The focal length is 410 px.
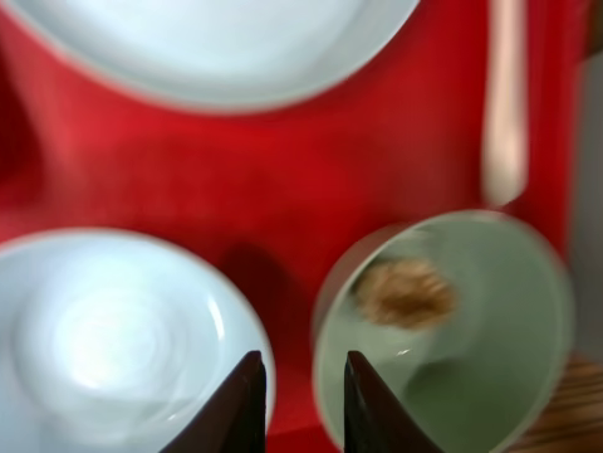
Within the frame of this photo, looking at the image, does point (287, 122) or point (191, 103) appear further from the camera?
point (287, 122)

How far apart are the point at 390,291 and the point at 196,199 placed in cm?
9.2

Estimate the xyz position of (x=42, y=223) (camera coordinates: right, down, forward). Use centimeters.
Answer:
(-10.4, -0.1, 16.5)

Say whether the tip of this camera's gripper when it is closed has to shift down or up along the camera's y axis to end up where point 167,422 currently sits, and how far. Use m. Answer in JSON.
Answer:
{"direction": "down", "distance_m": 0.056}

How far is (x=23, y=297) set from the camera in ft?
0.535

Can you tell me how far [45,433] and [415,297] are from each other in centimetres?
16.9

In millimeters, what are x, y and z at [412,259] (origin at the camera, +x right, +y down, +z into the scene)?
(48, 14, 175)

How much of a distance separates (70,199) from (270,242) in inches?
3.31

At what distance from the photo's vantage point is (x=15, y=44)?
0.151 metres

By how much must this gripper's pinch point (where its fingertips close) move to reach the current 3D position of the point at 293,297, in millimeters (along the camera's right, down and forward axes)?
(-5, 0, 100)

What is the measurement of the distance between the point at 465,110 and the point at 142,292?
17.3 cm

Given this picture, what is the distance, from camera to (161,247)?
0.556ft

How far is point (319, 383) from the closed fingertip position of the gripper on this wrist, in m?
0.064

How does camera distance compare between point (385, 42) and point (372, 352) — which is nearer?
point (385, 42)

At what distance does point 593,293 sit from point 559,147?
0.080 metres

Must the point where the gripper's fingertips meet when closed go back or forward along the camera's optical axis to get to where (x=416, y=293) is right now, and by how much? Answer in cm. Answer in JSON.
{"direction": "forward", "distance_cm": 8.2}

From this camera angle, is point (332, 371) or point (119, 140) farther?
point (332, 371)

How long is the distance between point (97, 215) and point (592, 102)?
0.782 feet

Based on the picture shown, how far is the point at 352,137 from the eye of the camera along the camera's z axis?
0.188 m

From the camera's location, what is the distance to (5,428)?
0.168m

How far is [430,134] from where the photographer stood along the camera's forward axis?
0.196 meters

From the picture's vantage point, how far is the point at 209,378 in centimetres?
18.9

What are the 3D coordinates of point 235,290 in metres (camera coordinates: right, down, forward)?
(-0.030, 0.029, 0.185)

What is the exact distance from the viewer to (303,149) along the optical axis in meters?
0.184

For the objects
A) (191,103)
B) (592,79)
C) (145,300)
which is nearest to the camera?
(191,103)

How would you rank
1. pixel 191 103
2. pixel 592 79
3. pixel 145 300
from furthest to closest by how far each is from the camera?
pixel 592 79 > pixel 145 300 > pixel 191 103

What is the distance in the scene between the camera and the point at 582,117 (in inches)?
8.04
